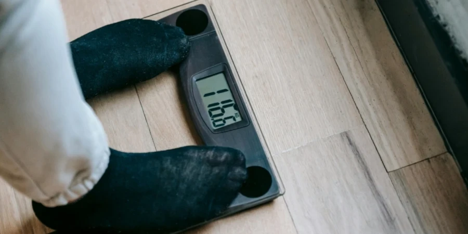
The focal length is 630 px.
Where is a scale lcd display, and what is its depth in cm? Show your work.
Pixel: (218, 101)
Endpoints: (208, 76), (228, 125)
Span in the image = sqrt((228 - 208)**2 + (125 - 76)**2) = 53 px
Actual span ~ 7.4 cm
Depth = focal length * actual span / span in the image = 630 * 7.4 / 53 = 88.0 cm
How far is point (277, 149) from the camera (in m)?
0.879
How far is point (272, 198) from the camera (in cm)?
84.0
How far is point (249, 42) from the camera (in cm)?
93.4
